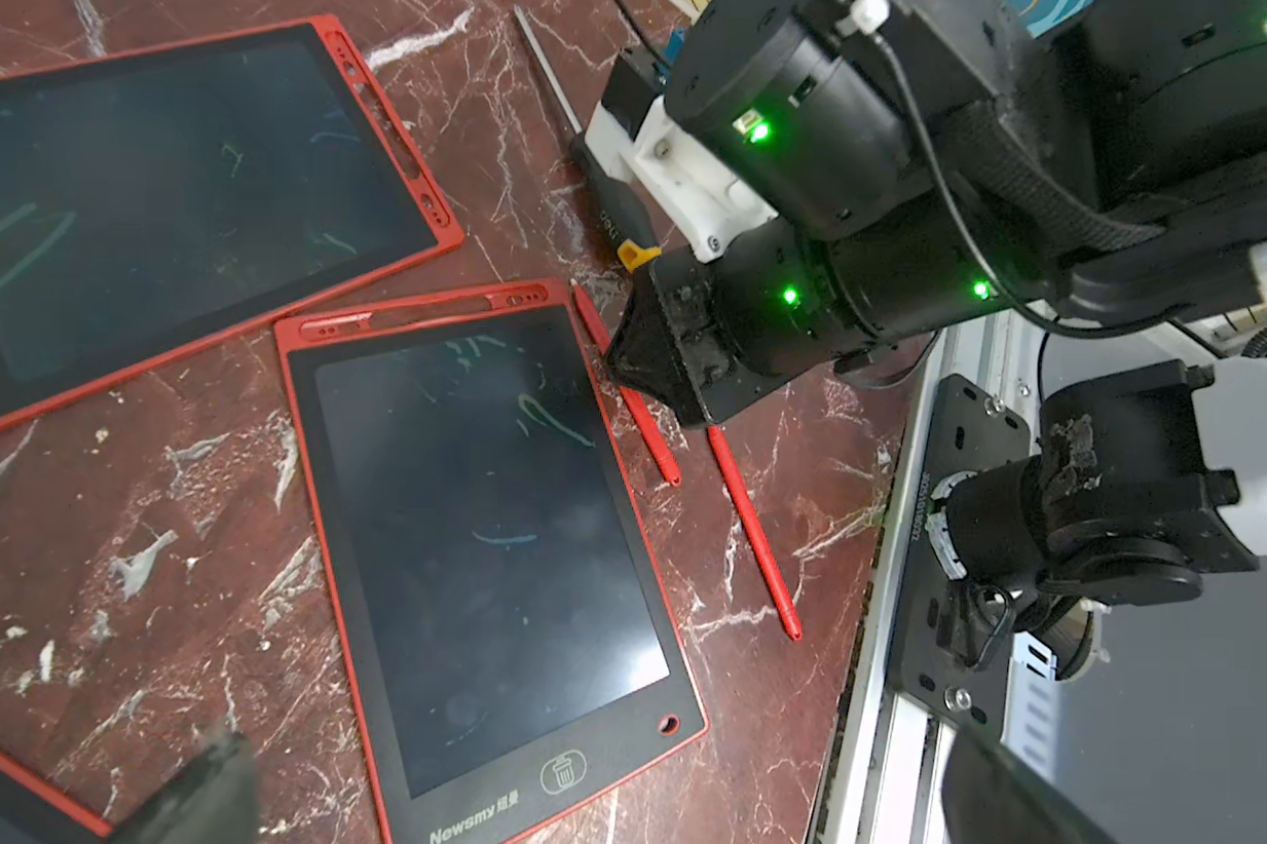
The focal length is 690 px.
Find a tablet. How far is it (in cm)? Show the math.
Pixel: (77, 217)
Opposite edges: (81, 64), (195, 349)
Apparent size = sqrt((195 - 81)^2 + (349 - 64)^2) = 307 px
True size ≈ 14.3 cm
Distance = focal length * true size / apparent size = 690 * 14.3 / 307 = 32.1 cm
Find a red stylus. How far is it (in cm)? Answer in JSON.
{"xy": [720, 448], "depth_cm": 37.6}
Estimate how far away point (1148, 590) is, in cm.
30.2
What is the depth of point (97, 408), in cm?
27.6
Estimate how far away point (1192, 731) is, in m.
0.427
